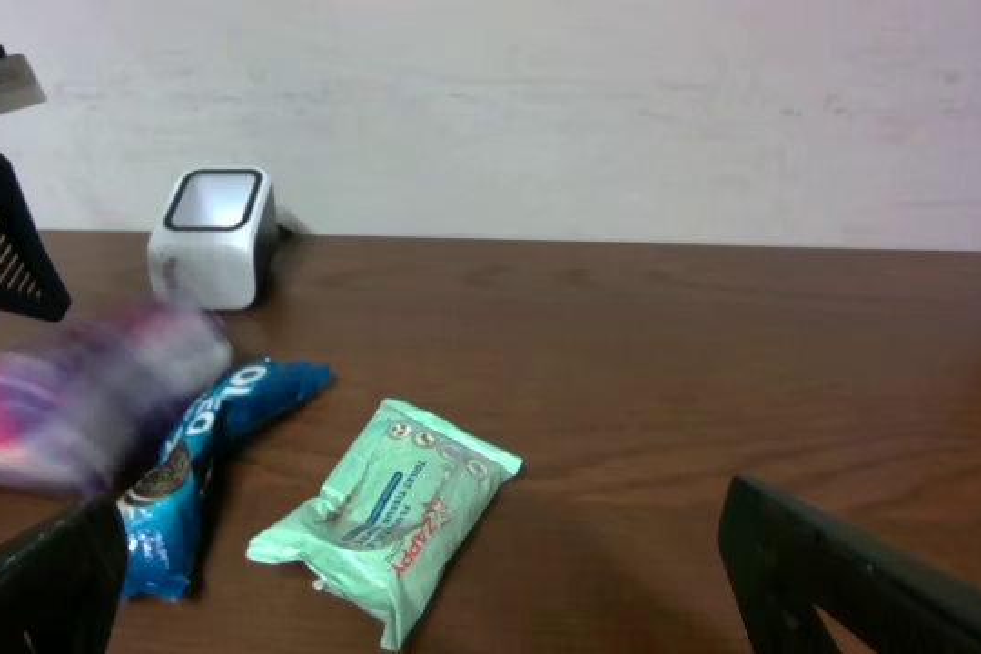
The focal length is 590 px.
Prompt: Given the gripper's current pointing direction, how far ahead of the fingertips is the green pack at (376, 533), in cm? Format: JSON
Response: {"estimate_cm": 12.4}

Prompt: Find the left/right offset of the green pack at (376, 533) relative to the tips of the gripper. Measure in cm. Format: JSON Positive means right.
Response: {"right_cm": -1.5}

